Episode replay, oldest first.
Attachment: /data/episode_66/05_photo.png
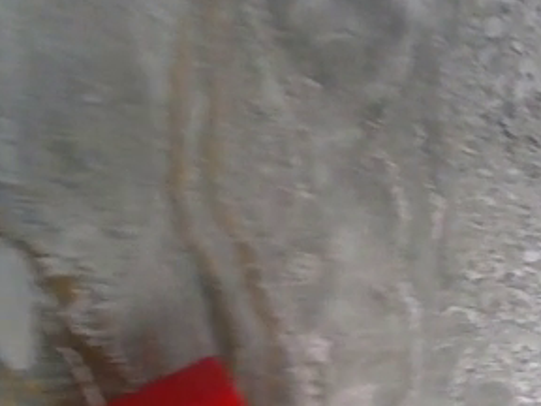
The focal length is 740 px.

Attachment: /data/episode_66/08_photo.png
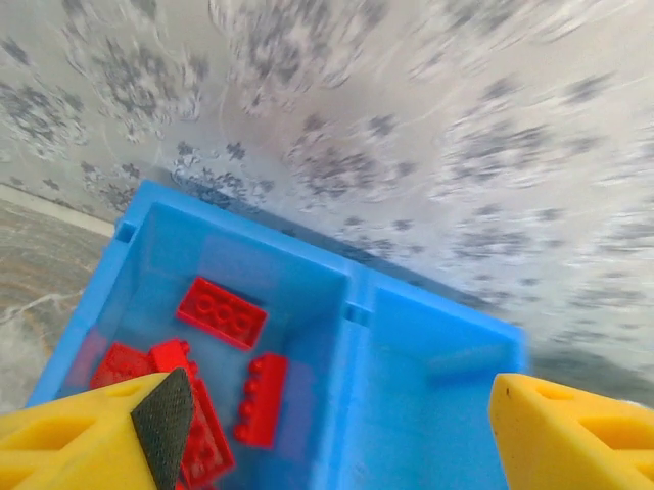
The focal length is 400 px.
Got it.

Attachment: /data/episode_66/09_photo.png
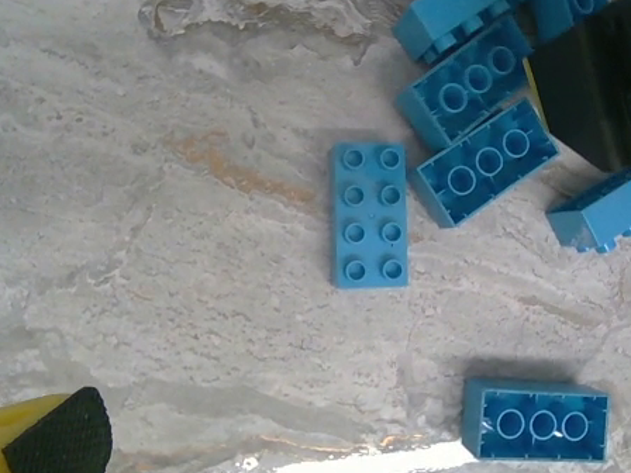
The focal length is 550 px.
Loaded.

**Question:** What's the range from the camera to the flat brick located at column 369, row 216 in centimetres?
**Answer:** 24.0

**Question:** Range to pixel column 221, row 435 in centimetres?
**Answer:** 25.0

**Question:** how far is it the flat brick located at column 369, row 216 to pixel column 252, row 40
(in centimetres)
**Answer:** 9.9

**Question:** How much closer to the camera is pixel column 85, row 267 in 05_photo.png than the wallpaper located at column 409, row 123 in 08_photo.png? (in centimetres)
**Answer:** 7.0

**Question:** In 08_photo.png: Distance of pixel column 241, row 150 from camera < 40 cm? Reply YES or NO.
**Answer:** YES

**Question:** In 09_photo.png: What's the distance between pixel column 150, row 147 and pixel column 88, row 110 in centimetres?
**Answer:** 3.0

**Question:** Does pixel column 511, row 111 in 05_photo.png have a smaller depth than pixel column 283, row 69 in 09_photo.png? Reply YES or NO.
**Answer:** YES

